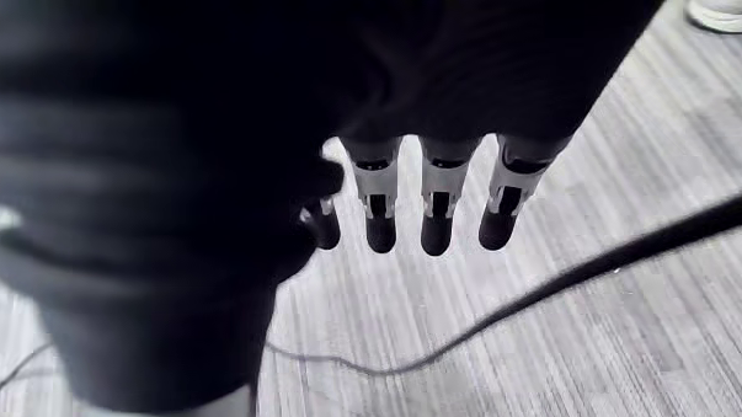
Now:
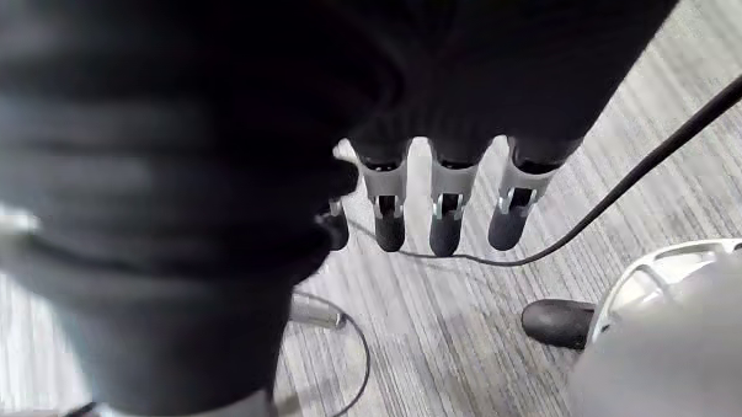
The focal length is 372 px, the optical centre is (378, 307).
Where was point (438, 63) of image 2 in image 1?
on the gripper
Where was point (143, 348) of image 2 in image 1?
on the gripper
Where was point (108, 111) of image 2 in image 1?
on the gripper
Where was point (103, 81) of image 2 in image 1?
on the gripper
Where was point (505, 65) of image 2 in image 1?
on the gripper
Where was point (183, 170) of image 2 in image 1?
on the gripper
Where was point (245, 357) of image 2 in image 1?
on the gripper
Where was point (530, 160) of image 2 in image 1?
on the gripper
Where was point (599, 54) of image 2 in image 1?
on the gripper
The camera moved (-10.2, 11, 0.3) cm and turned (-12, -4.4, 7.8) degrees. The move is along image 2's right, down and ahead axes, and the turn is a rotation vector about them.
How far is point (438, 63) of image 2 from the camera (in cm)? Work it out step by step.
Match in image 1: it moves with the camera, so can't triangulate
Depth by eye ~ 6.3 cm
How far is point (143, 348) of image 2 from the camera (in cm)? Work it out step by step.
Match in image 1: it moves with the camera, so can't triangulate
Depth by eye ~ 5.8 cm
